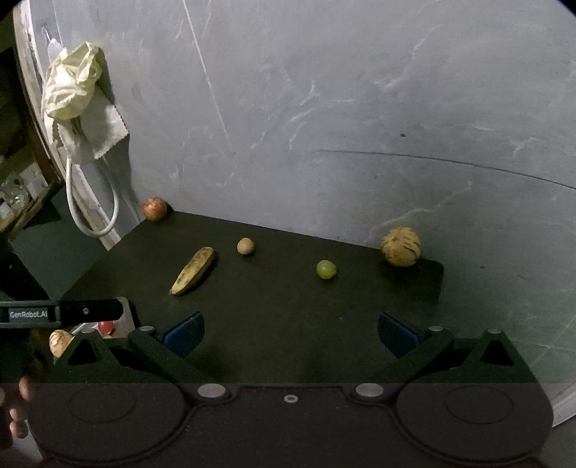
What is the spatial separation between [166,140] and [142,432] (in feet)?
1.832

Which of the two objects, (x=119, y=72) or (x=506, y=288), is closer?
(x=506, y=288)

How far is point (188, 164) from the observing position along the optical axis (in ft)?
1.619

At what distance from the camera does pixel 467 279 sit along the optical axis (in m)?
0.328

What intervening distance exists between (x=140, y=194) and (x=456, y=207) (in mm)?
791

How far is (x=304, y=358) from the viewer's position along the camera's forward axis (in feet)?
0.909

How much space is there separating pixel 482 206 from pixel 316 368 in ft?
0.866

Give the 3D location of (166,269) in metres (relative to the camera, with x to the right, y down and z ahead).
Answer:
(-0.234, 0.041, 0.462)

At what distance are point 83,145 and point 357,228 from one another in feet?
2.229

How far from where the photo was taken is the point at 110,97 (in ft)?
1.550

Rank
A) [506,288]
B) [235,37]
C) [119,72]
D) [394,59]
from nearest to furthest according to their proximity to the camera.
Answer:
[394,59]
[235,37]
[506,288]
[119,72]

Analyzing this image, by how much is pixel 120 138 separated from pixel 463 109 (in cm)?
69.8

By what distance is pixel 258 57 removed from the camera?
0.275 m

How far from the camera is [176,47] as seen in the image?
310mm

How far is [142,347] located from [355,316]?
264 mm

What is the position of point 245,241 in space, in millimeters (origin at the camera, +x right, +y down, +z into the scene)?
(-74, -9, 424)

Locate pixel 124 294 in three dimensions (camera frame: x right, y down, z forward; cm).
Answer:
(-31.5, 8.9, 43.1)

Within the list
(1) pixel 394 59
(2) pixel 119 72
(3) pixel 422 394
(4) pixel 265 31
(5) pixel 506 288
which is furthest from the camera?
(2) pixel 119 72

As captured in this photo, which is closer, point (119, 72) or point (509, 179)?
point (509, 179)

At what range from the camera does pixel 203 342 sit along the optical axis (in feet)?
1.046

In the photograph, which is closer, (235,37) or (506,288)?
(235,37)

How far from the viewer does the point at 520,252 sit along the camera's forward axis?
0.828 feet

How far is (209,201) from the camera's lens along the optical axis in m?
0.537
